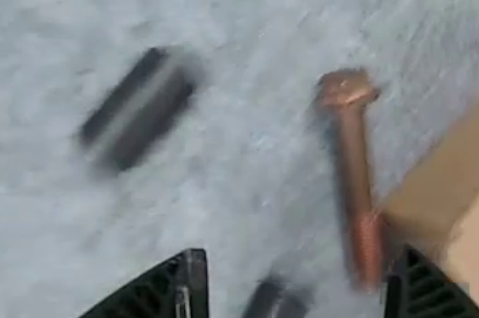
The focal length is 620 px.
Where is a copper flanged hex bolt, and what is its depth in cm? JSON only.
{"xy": [346, 91], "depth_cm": 19.1}
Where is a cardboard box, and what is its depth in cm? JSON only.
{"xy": [474, 206], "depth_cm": 17.6}
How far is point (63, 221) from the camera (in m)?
0.179
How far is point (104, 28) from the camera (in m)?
0.175
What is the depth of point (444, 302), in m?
0.112
